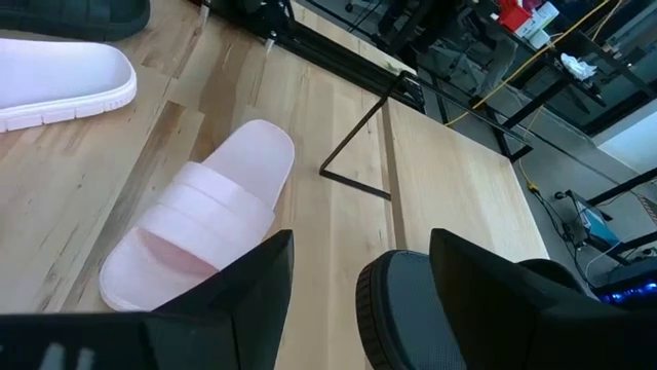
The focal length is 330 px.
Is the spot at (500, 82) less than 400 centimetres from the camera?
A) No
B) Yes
B
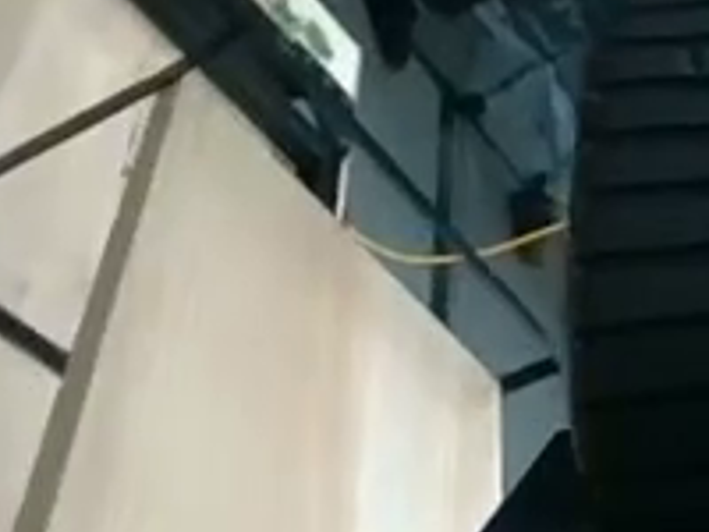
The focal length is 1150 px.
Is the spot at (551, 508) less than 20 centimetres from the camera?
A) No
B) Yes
B
